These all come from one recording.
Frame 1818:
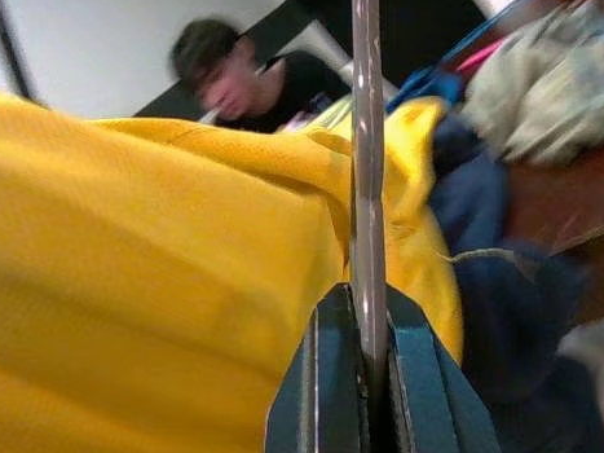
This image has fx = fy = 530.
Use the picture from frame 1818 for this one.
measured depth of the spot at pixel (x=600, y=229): 239 millimeters
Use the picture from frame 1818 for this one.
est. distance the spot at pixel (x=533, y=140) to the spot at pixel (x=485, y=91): 89 millimeters
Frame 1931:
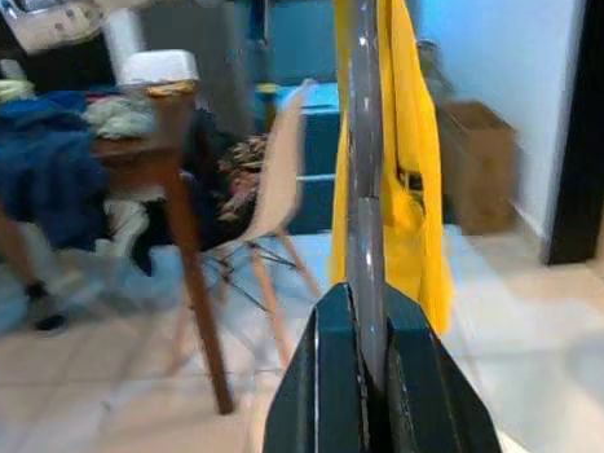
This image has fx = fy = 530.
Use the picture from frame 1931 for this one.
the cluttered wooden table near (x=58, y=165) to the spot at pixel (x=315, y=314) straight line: 921 millimeters
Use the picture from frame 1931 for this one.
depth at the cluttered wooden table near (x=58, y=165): 903 millimeters
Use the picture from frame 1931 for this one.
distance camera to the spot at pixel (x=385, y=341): 82 millimeters
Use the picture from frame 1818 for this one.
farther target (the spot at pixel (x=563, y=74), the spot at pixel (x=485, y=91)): the spot at pixel (x=485, y=91)
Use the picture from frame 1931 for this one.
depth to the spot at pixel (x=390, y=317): 85 millimeters
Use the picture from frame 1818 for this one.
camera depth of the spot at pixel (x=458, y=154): 384 millimeters
